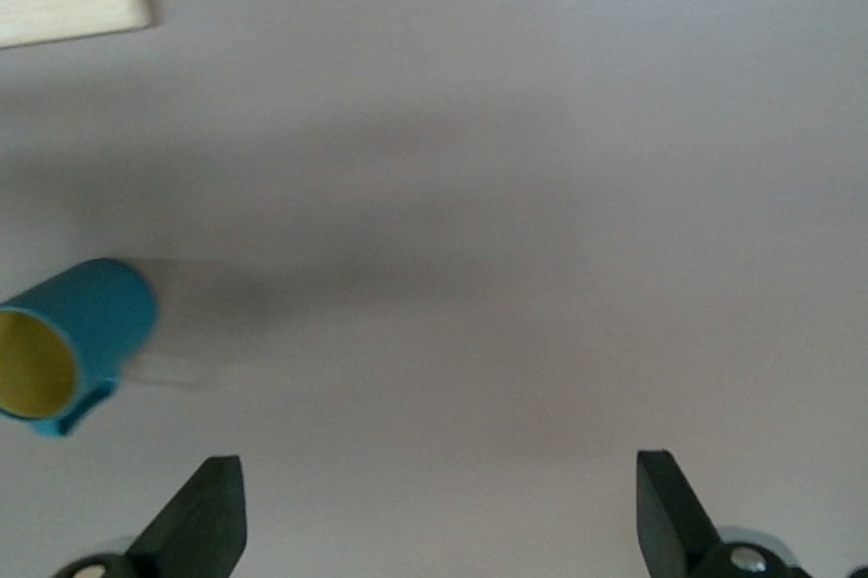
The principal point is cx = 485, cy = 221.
Q: Could you work out the 3D offset from the gripper's fingertips to the cup? Three numbers please, in centimeters, along the camera axes: x right, y up, z backward.
A: (-29.3, -3.3, -29.0)
